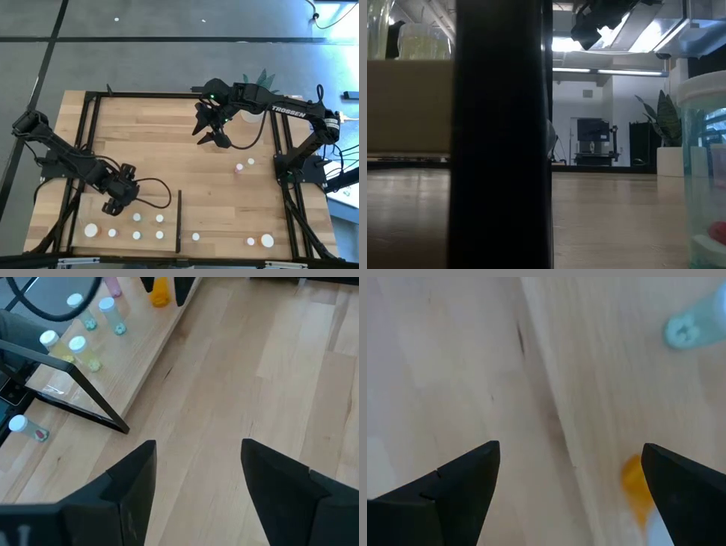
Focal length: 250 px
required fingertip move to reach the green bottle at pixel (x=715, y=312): Right 5.6 centimeters, up 6.0 centimeters and forward 0.8 centimeters.
